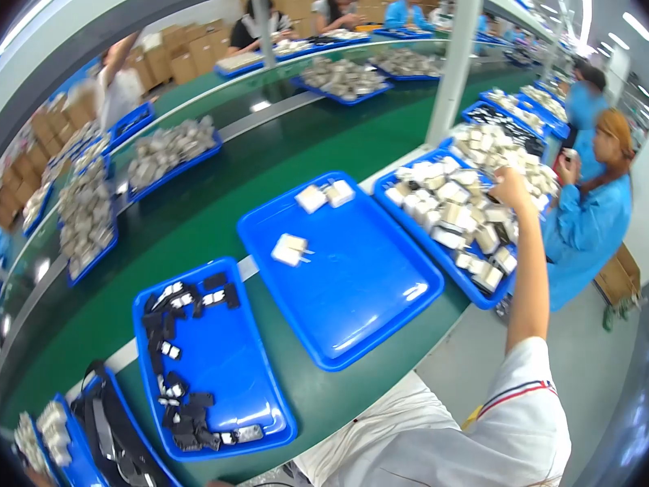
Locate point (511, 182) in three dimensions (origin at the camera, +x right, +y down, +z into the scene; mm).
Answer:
(304, -98, 313)

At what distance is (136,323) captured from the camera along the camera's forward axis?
0.362 m

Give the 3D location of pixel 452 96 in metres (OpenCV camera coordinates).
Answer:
(0.293, -0.335, 0.439)

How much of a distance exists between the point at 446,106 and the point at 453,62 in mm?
117

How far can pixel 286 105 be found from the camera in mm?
747

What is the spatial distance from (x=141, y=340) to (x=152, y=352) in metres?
0.035

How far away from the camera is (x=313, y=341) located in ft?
1.166

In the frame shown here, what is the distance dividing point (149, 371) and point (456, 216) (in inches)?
23.69

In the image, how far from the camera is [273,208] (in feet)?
1.567

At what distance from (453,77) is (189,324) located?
737 mm

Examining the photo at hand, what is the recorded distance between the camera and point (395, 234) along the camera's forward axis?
434 mm

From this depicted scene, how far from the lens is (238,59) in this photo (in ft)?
3.250

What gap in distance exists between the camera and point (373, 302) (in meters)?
0.393

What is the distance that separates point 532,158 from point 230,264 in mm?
757

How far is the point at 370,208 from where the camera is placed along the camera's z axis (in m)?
0.468

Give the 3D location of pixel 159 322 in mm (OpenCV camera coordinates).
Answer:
(-315, 151, 381)

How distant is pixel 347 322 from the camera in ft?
1.236
